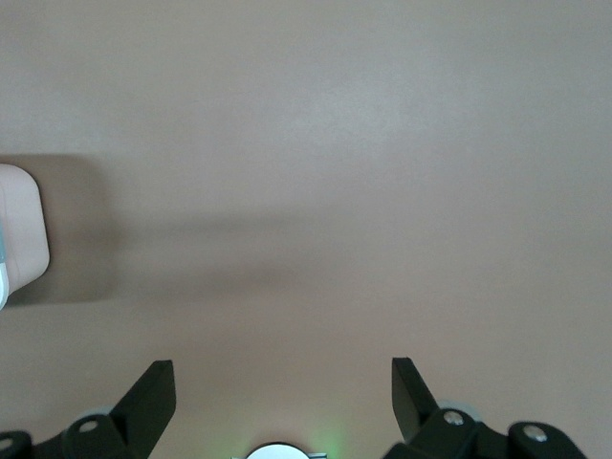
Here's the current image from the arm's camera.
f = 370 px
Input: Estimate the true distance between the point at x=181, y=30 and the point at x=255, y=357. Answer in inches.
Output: around 22.1 in
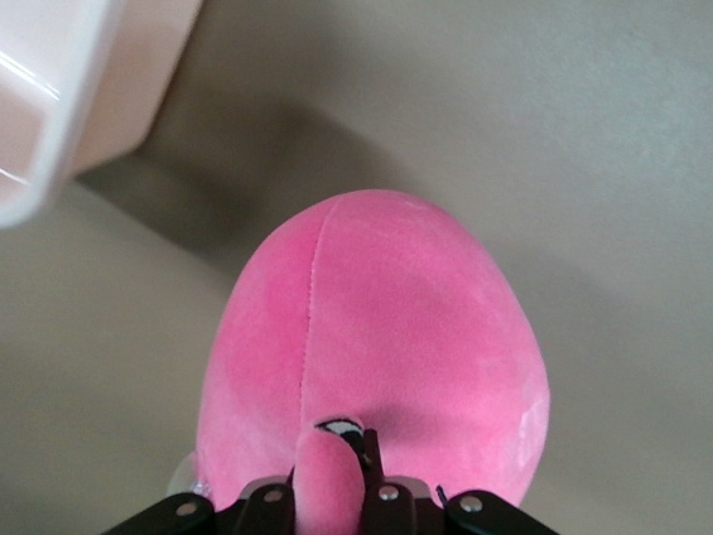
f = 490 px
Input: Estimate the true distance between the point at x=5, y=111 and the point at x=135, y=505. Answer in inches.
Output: around 18.3 in
